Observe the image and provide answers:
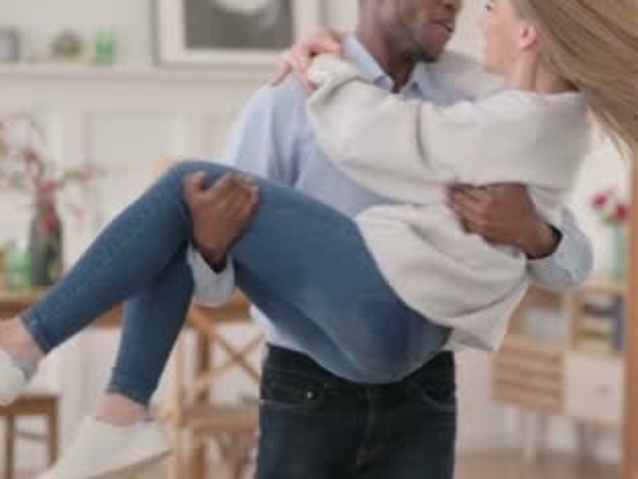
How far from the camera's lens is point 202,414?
6.31m

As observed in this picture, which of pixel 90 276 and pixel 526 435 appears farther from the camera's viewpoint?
pixel 526 435

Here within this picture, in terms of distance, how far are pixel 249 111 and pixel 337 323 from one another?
416mm

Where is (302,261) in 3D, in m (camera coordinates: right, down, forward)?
(-0.02, 0.03, 2.86)

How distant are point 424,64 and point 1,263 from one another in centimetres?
375

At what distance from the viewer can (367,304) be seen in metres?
2.85

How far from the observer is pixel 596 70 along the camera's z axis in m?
2.91

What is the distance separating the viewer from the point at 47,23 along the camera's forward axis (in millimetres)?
7944

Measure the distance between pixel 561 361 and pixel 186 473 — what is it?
1.42 metres

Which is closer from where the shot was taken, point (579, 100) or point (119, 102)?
point (579, 100)

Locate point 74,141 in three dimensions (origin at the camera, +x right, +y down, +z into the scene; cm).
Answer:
(-89, -36, 796)

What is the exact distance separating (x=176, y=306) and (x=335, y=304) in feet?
0.70

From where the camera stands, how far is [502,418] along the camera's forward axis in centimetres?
857

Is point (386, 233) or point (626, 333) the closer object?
point (386, 233)

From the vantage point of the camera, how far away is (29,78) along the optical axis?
787 centimetres

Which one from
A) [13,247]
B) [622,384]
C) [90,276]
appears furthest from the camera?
[622,384]

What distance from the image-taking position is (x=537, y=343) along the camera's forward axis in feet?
26.4

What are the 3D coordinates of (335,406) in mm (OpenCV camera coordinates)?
(23, 241, 3122)

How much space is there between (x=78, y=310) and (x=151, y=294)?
0.35ft

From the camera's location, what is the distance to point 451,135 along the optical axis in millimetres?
2926

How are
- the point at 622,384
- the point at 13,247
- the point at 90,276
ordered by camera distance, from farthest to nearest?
the point at 622,384, the point at 13,247, the point at 90,276

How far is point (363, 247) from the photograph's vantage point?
9.48 ft

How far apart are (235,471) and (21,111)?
6.33 ft
